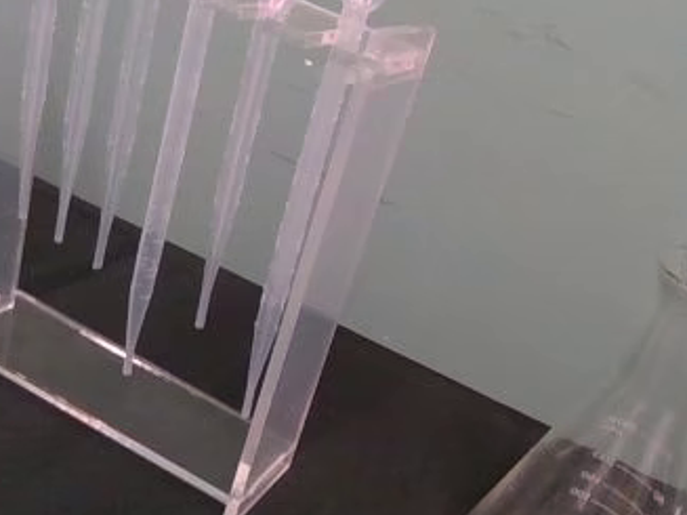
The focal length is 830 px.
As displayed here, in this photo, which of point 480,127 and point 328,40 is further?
point 480,127

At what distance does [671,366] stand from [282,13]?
0.165 m

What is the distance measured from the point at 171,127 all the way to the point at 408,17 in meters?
0.415

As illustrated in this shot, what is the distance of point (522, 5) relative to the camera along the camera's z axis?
2.008ft

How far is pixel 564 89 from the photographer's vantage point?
0.614 metres

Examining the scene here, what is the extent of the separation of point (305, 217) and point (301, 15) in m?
0.065

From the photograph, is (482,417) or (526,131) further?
(526,131)

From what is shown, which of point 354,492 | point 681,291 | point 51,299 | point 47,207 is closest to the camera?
point 681,291

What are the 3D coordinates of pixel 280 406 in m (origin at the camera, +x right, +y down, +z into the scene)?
(-0.022, 0.054, 0.301)

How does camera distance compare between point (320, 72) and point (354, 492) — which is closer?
point (354, 492)

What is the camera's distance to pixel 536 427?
0.419m

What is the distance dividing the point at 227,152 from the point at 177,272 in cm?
19.4

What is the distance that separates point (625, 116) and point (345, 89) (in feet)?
1.317

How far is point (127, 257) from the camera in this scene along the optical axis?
458 millimetres

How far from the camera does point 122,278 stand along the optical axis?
0.439 meters

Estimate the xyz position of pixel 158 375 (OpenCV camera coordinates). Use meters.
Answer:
(-0.080, 0.052, 0.371)

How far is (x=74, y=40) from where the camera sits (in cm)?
69.1

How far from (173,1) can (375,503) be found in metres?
0.466

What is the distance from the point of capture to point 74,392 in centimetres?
34.9

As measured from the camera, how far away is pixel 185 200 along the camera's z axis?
2.430 feet

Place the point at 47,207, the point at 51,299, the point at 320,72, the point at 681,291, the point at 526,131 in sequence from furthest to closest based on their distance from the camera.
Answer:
the point at 320,72 > the point at 526,131 > the point at 47,207 > the point at 51,299 > the point at 681,291

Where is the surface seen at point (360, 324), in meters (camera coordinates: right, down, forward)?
(0.016, 0.061, 0.751)

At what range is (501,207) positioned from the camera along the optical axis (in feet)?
2.175
